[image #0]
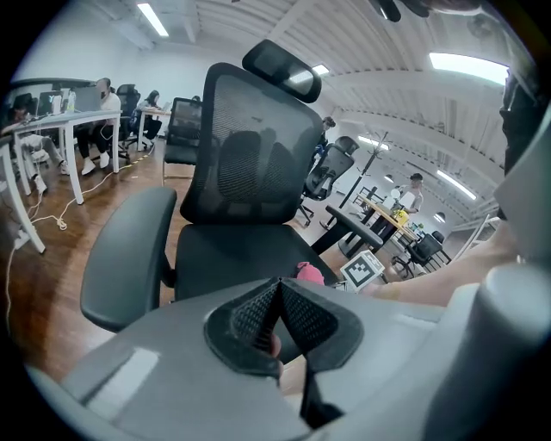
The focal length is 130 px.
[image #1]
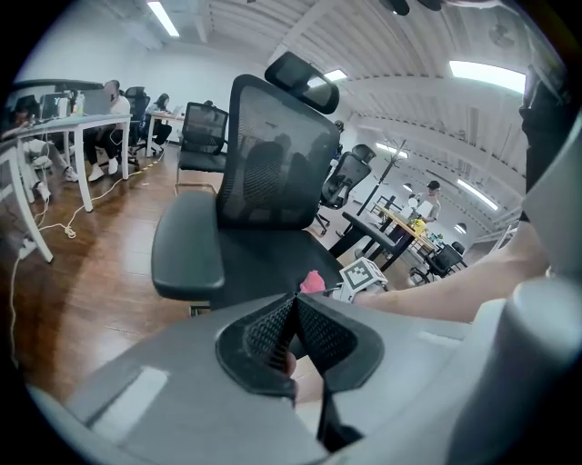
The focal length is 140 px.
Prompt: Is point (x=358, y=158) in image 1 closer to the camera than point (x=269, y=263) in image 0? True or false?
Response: False.

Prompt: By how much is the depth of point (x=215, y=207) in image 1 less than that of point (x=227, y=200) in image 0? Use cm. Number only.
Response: 19.4

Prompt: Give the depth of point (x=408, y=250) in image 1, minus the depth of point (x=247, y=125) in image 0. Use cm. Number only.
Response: 286.6

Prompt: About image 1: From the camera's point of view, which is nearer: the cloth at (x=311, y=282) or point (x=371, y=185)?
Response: cloth at (x=311, y=282)

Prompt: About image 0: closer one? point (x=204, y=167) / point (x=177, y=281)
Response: point (x=177, y=281)

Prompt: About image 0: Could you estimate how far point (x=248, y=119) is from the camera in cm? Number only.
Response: 35.1

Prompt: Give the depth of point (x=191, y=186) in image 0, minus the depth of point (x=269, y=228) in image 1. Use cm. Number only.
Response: -24.1

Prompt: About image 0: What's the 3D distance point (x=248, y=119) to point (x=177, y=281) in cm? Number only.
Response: 48.9

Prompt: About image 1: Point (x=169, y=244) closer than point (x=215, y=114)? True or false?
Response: True.

